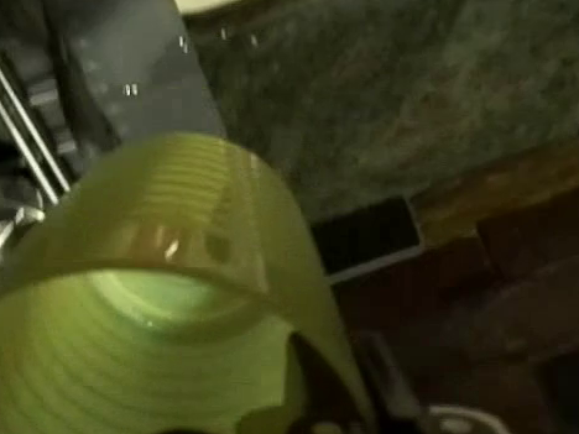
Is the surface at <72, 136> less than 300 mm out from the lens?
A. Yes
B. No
B.
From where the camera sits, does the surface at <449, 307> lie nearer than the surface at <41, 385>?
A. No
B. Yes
A.
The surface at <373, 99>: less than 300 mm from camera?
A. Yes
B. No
B.
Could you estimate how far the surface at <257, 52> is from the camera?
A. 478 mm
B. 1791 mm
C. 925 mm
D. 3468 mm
A.
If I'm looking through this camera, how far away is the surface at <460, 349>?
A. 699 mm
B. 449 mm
B.
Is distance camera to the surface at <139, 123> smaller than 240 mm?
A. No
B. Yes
A.
